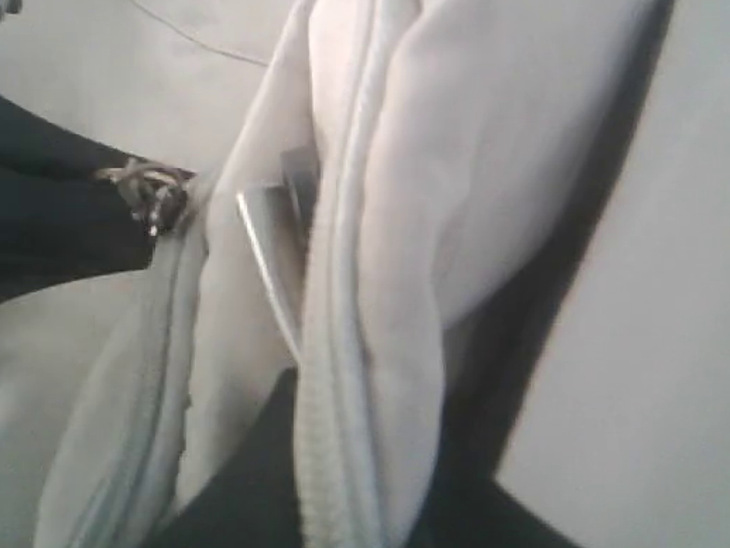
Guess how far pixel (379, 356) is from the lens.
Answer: roughly 0.088 meters
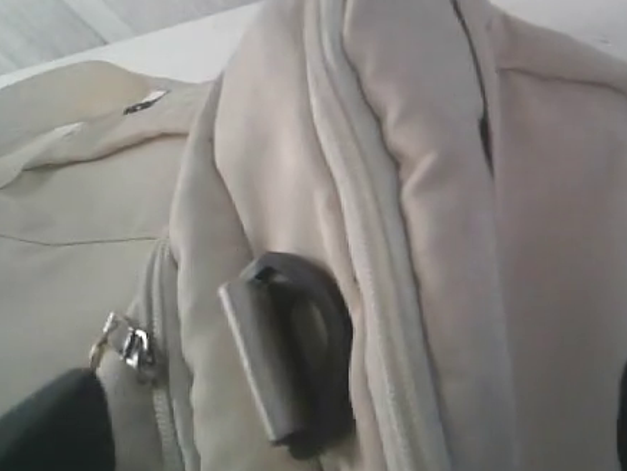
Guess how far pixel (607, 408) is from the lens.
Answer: roughly 0.243 meters
